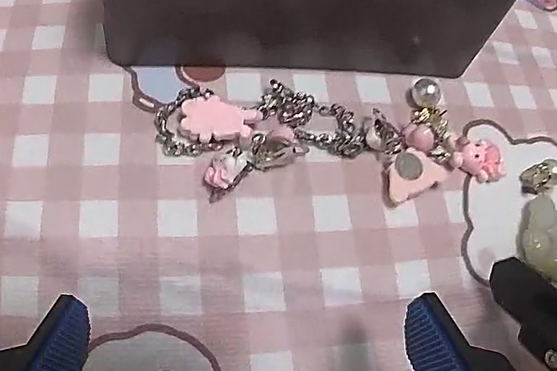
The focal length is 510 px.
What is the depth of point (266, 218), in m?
0.16
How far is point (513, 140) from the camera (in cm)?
18.5
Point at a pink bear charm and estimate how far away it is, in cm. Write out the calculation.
Pixel: (209, 119)
Edges: (181, 109), (251, 133)
Size in the image = √((251 - 181)² + (133 - 109)²) = 74 px
Physical size ≈ 2.4 cm
Distance = focal length × physical size / size in the image = 510 × 2.4 / 74 = 16.5 cm
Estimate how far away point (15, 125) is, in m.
0.16
